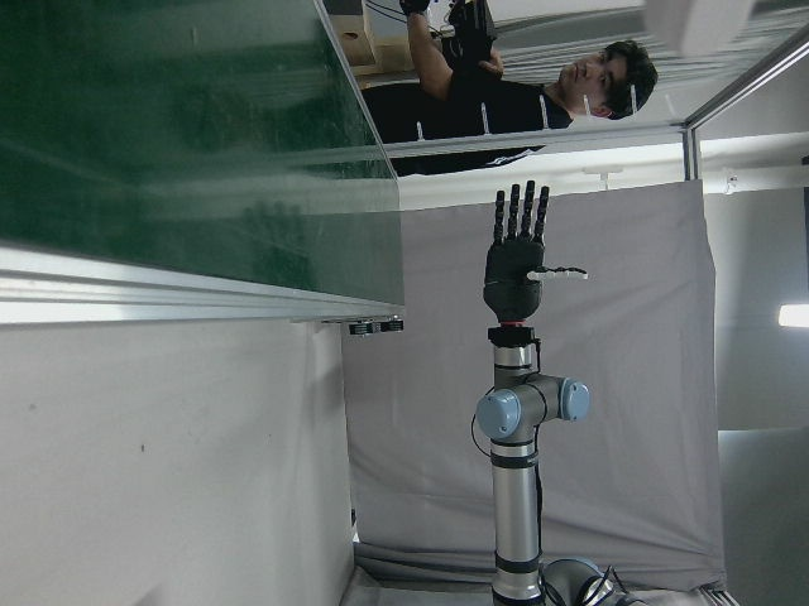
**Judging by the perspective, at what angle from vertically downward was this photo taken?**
85 deg

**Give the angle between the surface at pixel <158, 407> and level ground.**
0 deg

